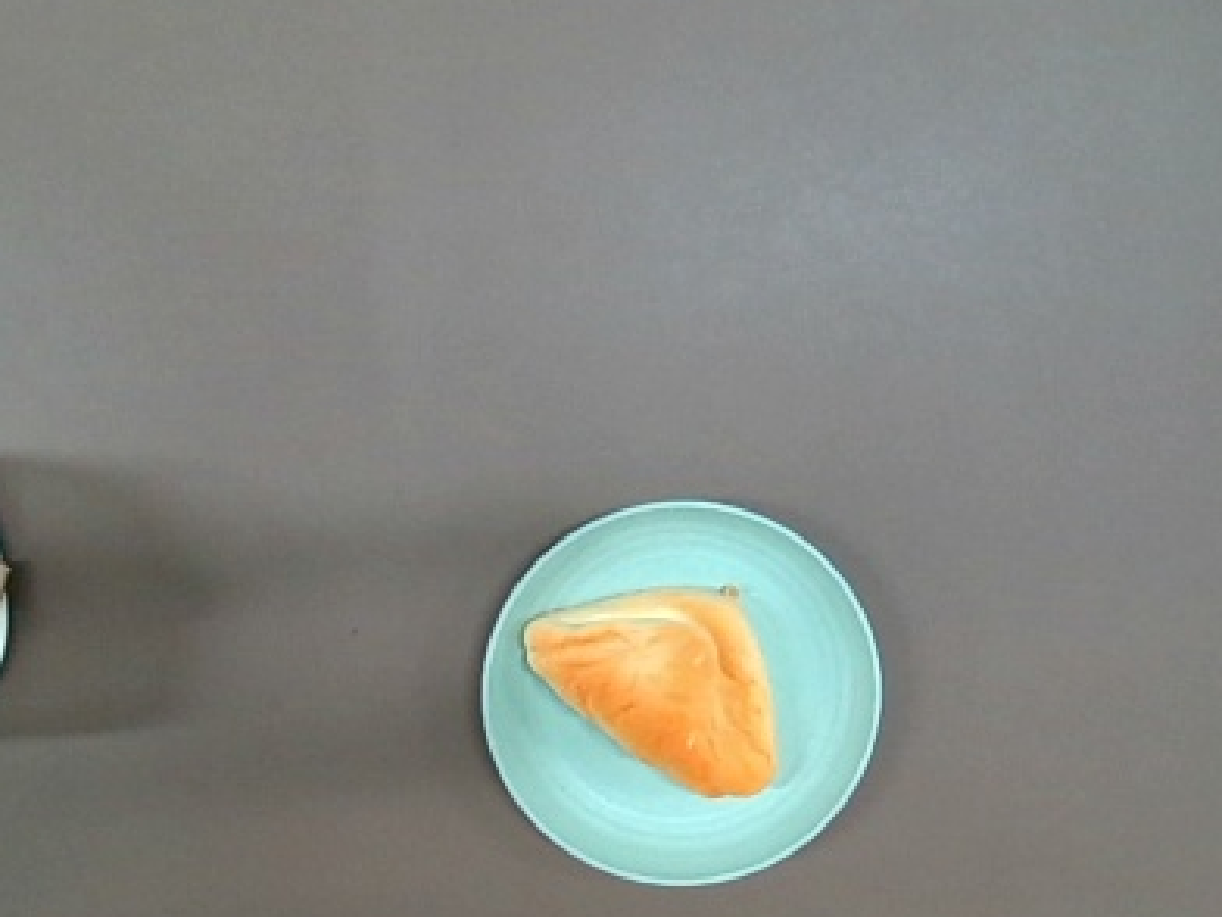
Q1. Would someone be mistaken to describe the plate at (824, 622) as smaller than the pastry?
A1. yes

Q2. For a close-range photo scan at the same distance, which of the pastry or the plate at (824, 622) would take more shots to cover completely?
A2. the plate

